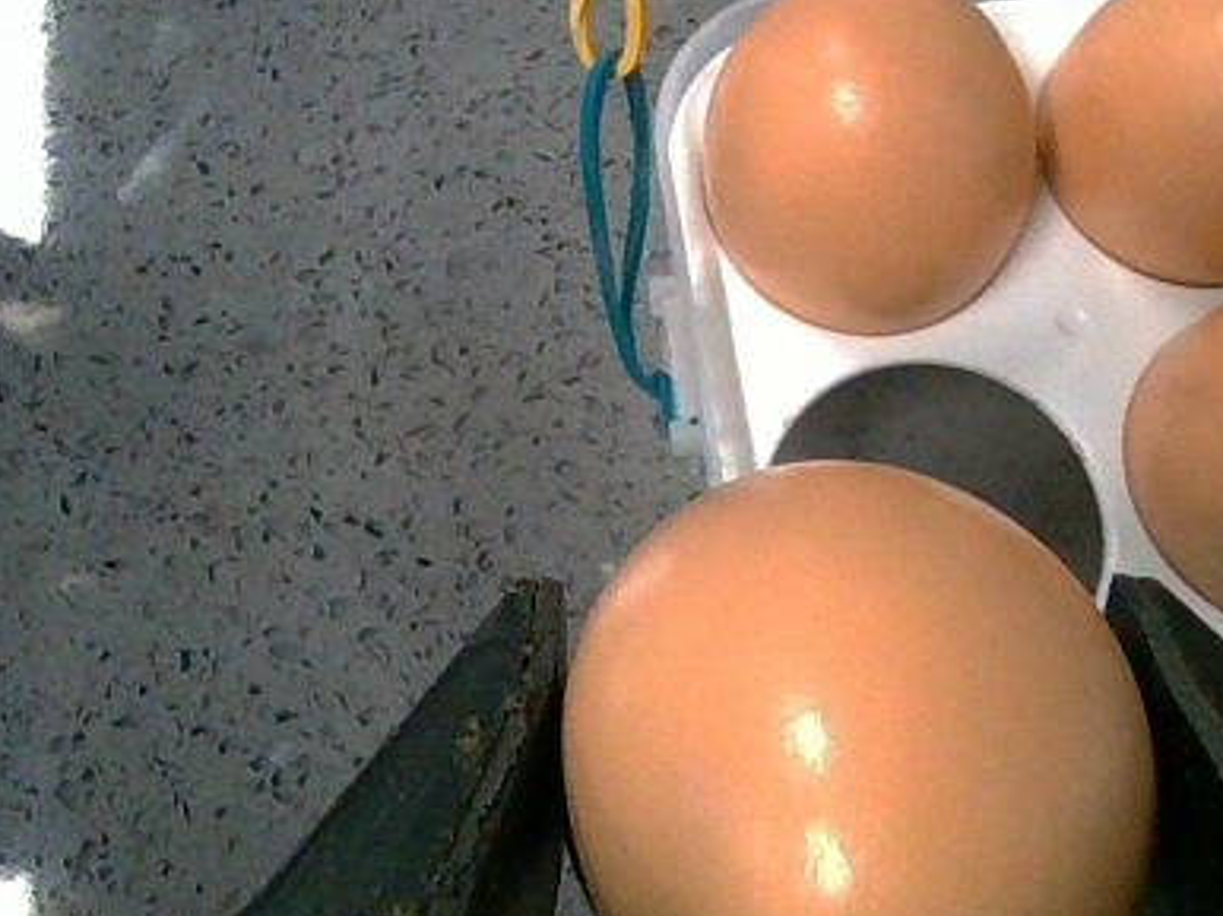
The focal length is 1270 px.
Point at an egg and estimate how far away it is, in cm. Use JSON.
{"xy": [863, 762], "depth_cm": 7.4}
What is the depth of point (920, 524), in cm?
8.5
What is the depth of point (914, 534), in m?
0.084
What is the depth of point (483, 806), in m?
0.073
